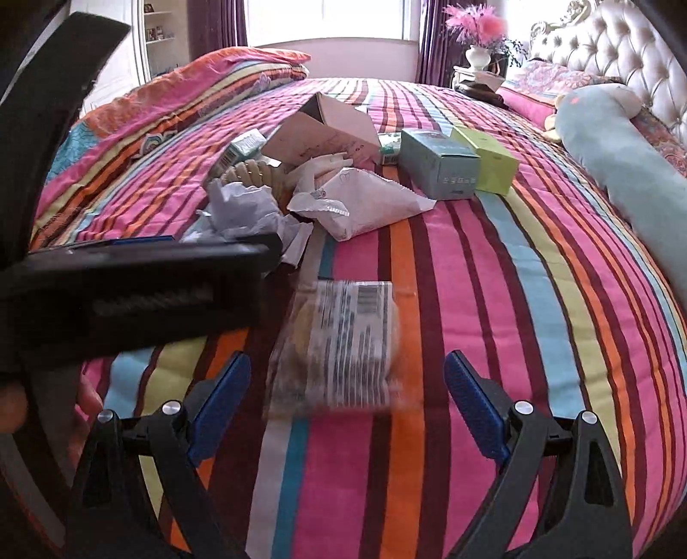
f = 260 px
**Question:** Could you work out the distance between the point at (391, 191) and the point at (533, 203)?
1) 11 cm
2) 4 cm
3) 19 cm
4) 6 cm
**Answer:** 3

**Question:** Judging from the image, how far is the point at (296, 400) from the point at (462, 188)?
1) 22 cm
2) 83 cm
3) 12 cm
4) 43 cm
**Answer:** 1

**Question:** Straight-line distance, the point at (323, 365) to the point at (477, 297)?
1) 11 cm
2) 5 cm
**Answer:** 1

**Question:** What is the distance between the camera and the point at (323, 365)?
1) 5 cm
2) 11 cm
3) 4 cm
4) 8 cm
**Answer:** 2

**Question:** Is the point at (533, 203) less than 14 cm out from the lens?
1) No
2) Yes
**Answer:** 1

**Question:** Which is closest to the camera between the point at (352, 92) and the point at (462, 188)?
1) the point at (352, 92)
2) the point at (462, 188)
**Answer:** 2

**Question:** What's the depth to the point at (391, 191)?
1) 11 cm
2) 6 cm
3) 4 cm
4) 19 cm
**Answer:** 4

